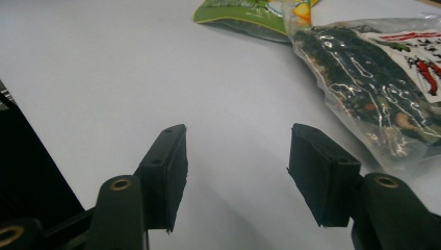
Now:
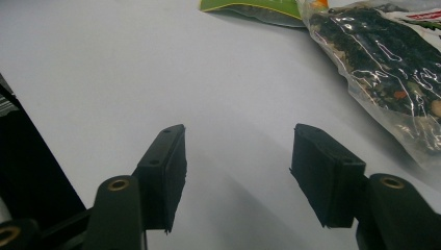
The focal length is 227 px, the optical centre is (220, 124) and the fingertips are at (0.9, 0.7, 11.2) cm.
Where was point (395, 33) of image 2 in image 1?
[368, 52]
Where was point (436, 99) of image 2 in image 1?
[400, 112]
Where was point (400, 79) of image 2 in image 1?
[371, 93]
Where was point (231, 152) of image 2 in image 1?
[223, 154]
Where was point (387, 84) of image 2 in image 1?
[359, 97]
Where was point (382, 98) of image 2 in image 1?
[355, 109]
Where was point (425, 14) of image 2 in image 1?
[396, 36]
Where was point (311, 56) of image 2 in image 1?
[294, 69]
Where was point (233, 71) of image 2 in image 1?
[224, 80]
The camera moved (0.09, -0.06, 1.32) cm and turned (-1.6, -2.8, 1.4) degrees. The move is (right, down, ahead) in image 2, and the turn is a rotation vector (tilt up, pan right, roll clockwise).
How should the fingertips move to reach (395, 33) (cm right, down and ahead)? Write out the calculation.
Same point in image 1: (368, 52)
Lens distortion: small
Corrected for the turn = (368, 52) rotated by (1.6, 2.8, -1.4) degrees = (384, 38)
Parallax in x = 384 − 395 = -11 px
Pixels from centre = 384 − 220 = 164 px
Depth = (focal length × move right − pixels from centre × move ahead) ÷ parallax = (227 × 0.09 − 164 × 1.32) ÷ (-11) = (20.43 − 216.48) ÷ (-11) = -196.05 ÷ (-11) = 17.8 cm
Right of the camera ≈ 13.9 cm
Down from the camera ≈ -7.2 cm
Offset = (right, down, depth) − fingertips = (13.9, -7.2, 17.8) − (0.9, 0.7, 11.2) = (13.0, -7.9, 6.6) cm
Between the fingers? no
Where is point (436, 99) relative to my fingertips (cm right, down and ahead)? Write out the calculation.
Same point in image 1: (400, 112)
Lens distortion: small
Corrected for the turn = (400, 112) rotated by (1.6, 2.8, -1.4) degrees = (419, 100)
Parallax in x = 419 − 436 = -17 px
Pixels from centre = 419 − 220 = 199 px
Depth = (focal length × move right − pixels from centre × move ahead) ÷ parallax = (227 × 0.09 − 199 × 1.32) ÷ (-17) = (20.43 − 262.68) ÷ (-17) = -242.25 ÷ (-17) = 14.2 cm
Right of the camera ≈ 13.7 cm
Down from the camera ≈ -1.6 cm
Offset = (right, down, depth) − fingertips = (13.7, -1.6, 14.2) − (0.9, 0.7, 11.2) = (12.8, -2.3, 3.0) cm
Between the fingers? no
